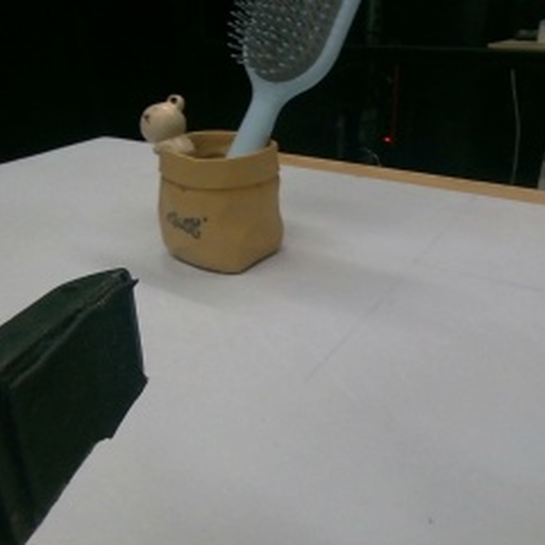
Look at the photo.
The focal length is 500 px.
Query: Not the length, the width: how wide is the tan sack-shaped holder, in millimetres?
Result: 77
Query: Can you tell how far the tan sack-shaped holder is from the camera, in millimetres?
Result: 306
